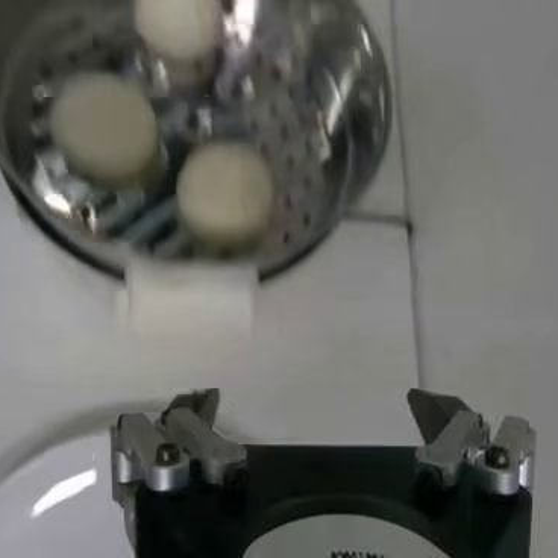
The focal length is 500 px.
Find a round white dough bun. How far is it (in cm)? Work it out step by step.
Location: (102, 115)
Opposite edges: (88, 175), (125, 81)
Size in pixels = √((125 − 88)² + (175 − 81)²) = 101 px
Actual size ≈ 7.3 cm
Depth = focal length × actual size / size in pixels = 500 × 7.3 / 101 = 36.1 cm
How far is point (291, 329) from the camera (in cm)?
54.2
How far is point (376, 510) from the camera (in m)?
0.132
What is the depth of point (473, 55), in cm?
72.3
